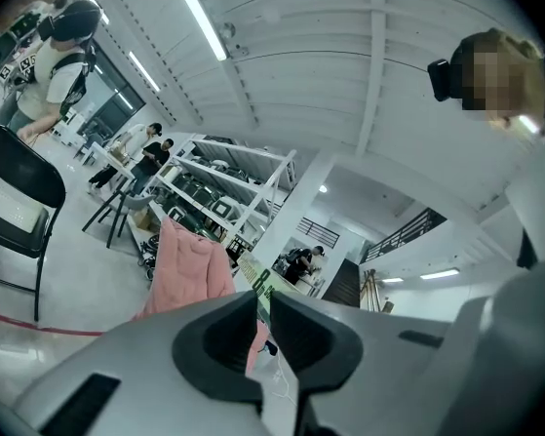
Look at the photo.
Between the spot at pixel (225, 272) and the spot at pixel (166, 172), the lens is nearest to the spot at pixel (225, 272).
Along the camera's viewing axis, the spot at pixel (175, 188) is 1.69 m out.
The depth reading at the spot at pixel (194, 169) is 1.96 m.
